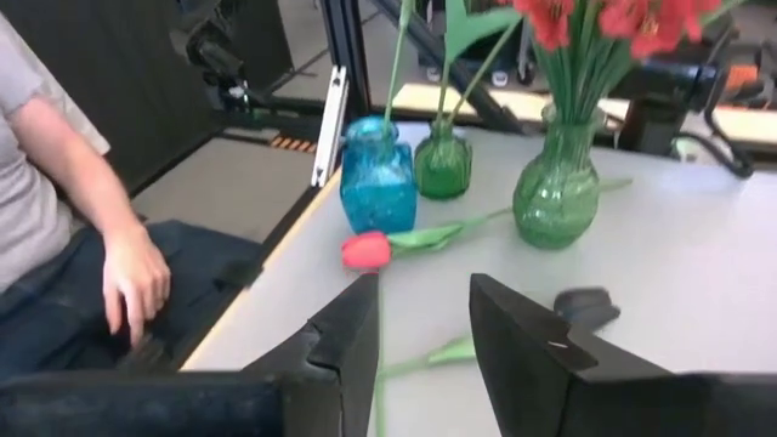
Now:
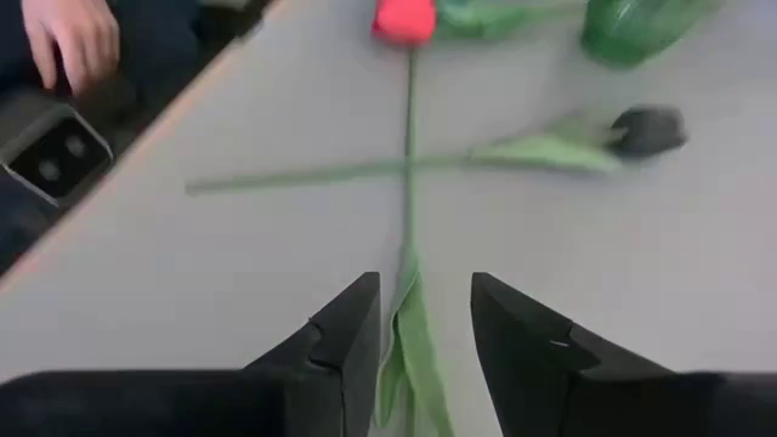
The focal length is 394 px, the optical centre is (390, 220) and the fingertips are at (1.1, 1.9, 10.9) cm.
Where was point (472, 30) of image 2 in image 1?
[422, 248]
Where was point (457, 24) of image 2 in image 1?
[408, 247]
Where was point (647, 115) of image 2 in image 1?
[575, 298]
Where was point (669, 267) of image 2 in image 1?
out of view
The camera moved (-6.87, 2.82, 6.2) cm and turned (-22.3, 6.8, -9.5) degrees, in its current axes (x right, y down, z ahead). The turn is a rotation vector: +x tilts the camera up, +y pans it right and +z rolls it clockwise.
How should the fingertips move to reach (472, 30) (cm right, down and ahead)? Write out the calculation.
Match in image 1: (422, 248)
Lens distortion: small
With the camera's turn undone = (422, 248) rotated by (22.3, -6.8, 9.5) degrees = (383, 92)
Disparity in x = 383 - 472 = -89 px
Pixels from centre = 383 - 390 = -7 px
Depth = (focal length * move right - pixels from centre * move ahead) / disparity = (394 * (-6.87) - (-7) * 6.2) / (-89) = (-2706.78 - (-43.4)) / (-89) = -2663.38 / (-89) = 29.9 cm
Right of the camera = (x - centre x) * depth / focal length = (472 - 390) * 29.9 / 394 = 6.2 cm
Down from the camera = (y - centre y) * depth / focal length = (30 - 220) * 29.9 / 394 = -14.4 cm
From the fingertips = (right, down, depth) - fingertips = (6.2, -14.4, 29.9) - (1.1, 1.9, 10.9) = (5.1, -16.3, 19.0) cm
Would the fingertips close on that exact spot? no
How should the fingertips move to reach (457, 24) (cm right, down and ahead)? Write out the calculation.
Match in image 1: (408, 247)
Lens distortion: small
With the camera's turn undone = (408, 247) rotated by (22.3, -6.8, 9.5) degrees = (369, 88)
Disparity in x = 369 - 457 = -88 px
Pixels from centre = 369 - 390 = -21 px
Depth = (focal length * move right - pixels from centre * move ahead) / disparity = (394 * (-6.87) - (-21) * 6.2) / (-88) = (-2706.78 - (-130.2)) / (-88) = -2576.58 / (-88) = 29.3 cm
Right of the camera = (x - centre x) * depth / focal length = (457 - 390) * 29.3 / 394 = 5.0 cm
Down from the camera = (y - centre y) * depth / focal length = (24 - 220) * 29.3 / 394 = -14.6 cm
From the fingertips = (right, down, depth) - fingertips = (5.0, -14.6, 29.3) - (1.1, 1.9, 10.9) = (3.9, -16.5, 18.4) cm
Would the fingertips close on that exact spot? no
